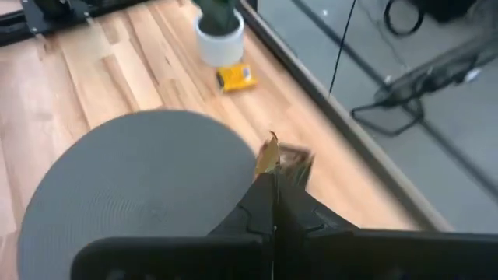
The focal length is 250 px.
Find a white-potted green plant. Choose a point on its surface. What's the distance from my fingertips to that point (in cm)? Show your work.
Where the fingertips would meet: at (271, 184), depth ≈ 10.9 cm
White-potted green plant: at (219, 24), depth ≈ 46.0 cm
Forward = object depth − fingertip depth = 46.0 − 10.9 = 35.1 cm
Right of the fingertips ≈ -6.2 cm
Down from the fingertips ≈ -23.2 cm
Straight-line distance = √(forward² + right² + down²) = √(35.1² + (-6.2)² + (-23.2)²) = 42.5 cm
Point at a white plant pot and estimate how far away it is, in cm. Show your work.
Location: (220, 49)
Opposite edges: (197, 42), (242, 37)
Size in pixels = √((242 − 197)² + (42 − 37)²) = 45 px
Actual size ≈ 8.9 cm
Distance from the camera = focal length × actual size / size in pixels = 250 × 8.9 / 45 = 49.4 cm
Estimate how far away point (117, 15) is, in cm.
58.8
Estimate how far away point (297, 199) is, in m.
0.078
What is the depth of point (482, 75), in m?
1.658
